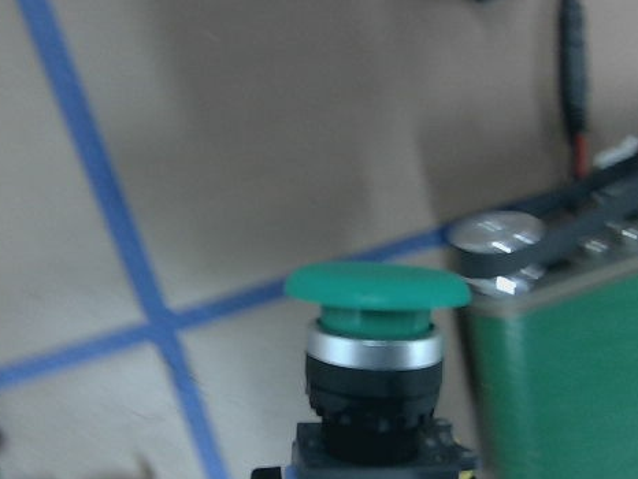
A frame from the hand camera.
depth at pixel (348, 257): 27 cm
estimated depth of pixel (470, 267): 21 cm
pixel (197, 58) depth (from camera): 23 cm
